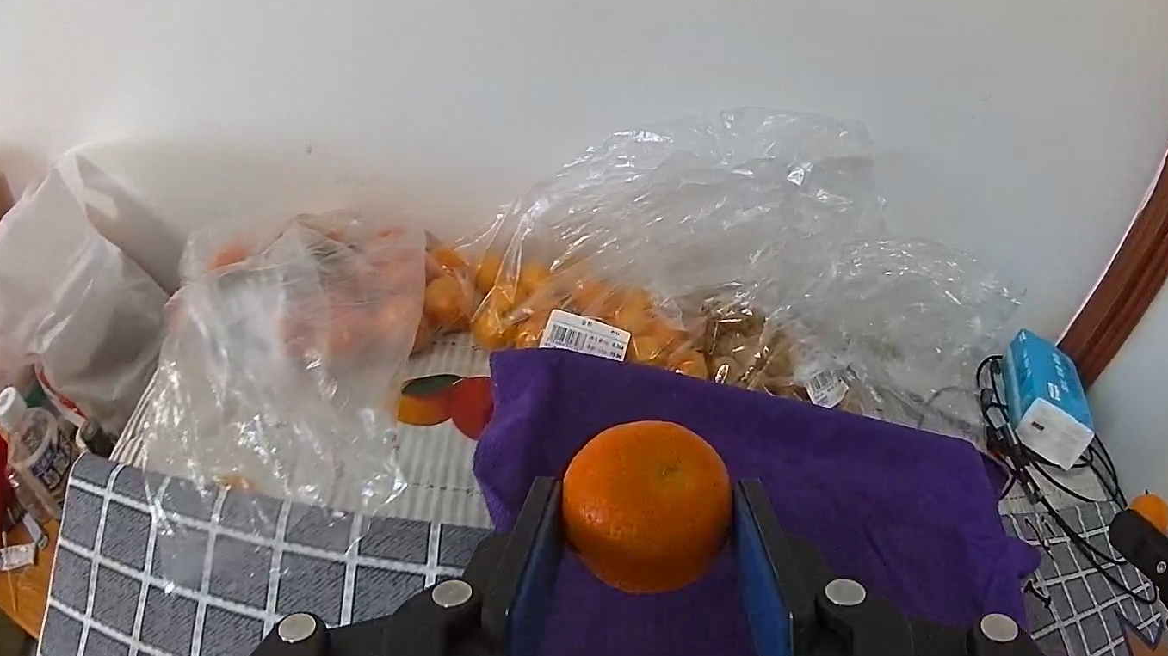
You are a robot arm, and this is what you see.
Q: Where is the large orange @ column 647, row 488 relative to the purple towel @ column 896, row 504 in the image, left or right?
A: left
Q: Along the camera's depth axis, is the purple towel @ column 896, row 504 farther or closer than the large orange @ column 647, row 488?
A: farther
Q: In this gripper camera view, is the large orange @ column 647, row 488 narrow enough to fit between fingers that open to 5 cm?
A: yes
